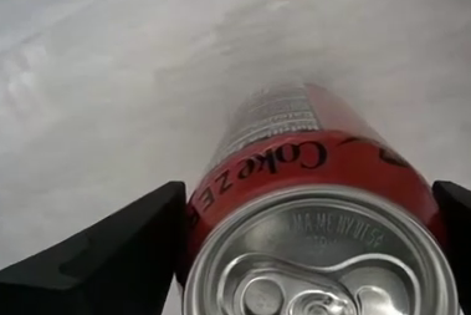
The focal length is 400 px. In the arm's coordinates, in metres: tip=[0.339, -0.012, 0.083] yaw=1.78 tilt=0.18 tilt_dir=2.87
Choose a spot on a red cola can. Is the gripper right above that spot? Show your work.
Red cola can: at (315, 273)
Going straight down, the gripper lands at: (290, 202)
Error right in the picture ≈ -0.001 m
Error up in the picture ≈ -0.002 m
Picture right, in the arm's axes = (cos(yaw), sin(yaw)) = (cos(1.78), sin(1.78)) = (-0.208, 0.978)
Picture up, in the arm's axes = (-sin(yaw), cos(yaw)) = (-0.978, -0.208)
Move = error right * picture right + error up * picture up = -0.001 * (-0.208, 0.978) + (-0.002) * (-0.978, -0.208) = (0.002, -0.001) m
Goal = tip + move = (0.339, -0.012) + (0.002, -0.001) = (0.341, -0.013) m
Distance to move = sqrt(0.002^2 + (-0.001)^2) = 0.002 m
Lined up (within 0.02 m)? 0.002 < 0.02, so yes
